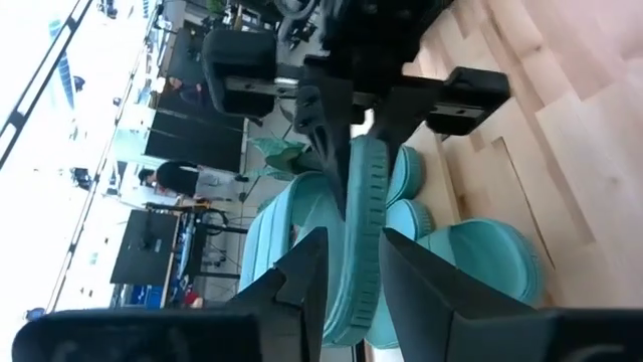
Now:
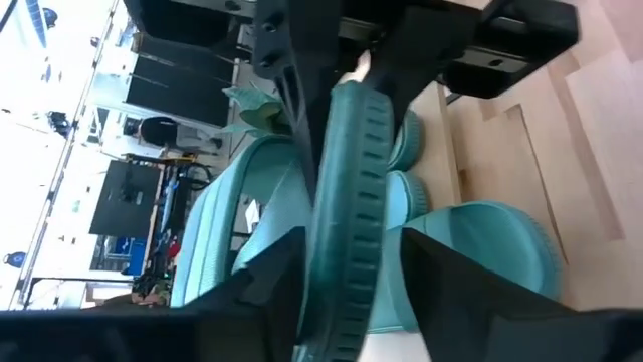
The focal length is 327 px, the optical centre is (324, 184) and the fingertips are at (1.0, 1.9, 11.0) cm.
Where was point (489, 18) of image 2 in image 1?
[451, 84]
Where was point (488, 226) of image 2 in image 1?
[482, 239]
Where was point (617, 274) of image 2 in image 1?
[593, 271]
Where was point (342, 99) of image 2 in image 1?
[357, 146]
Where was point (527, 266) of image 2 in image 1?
[515, 269]
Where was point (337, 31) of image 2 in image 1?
[351, 101]
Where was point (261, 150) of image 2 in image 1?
[305, 184]
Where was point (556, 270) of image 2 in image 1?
[536, 271]
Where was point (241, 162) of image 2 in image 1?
[291, 191]
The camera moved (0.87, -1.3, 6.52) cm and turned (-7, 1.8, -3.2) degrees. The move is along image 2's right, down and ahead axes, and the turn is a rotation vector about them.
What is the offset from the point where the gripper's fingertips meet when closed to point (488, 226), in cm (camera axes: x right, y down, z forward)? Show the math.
In image 1: (482, 239)
Lens distortion: small
Without the rotation = (482, 239) rotated by (7, -1.8, 3.2) degrees = (465, 206)
Shift in x = 465 - 488 = -23 px
Pixels from centre = 465 - 324 = 141 px
Depth = (focal length × move right - pixels from centre × move ahead) / shift = (327 × 0.87 - 141 × 6.52) / (-23) = (284.49 - 919.32) / (-23) = -634.83 / (-23) = 27.6 cm
Right of the camera ≈ 14.0 cm
Down from the camera ≈ 3.6 cm
From the fingertips = (right, down, depth) - fingertips = (14.0, 3.6, 27.6) - (1.0, 1.9, 11.0) = (13.0, 1.7, 16.6) cm
Between the fingers? no
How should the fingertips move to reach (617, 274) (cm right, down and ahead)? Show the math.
In image 1: (593, 271)
Lens distortion: small
Without the rotation = (593, 271) rotated by (7, -1.8, 3.2) degrees = (566, 242)
Shift in x = 566 - 617 = -51 px
Pixels from centre = 566 - 324 = 242 px
Depth = (focal length × move right - pixels from centre × move ahead) / shift = (327 × 0.87 - 242 × 6.52) / (-51) = (284.49 - 1577.84) / (-51) = -1293.35 / (-51) = 25.4 cm
Right of the camera ≈ 23.1 cm
Down from the camera ≈ 7.1 cm
From the fingertips = (right, down, depth) - fingertips = (23.1, 7.1, 25.4) - (1.0, 1.9, 11.0) = (22.1, 5.2, 14.4) cm
Between the fingers? no
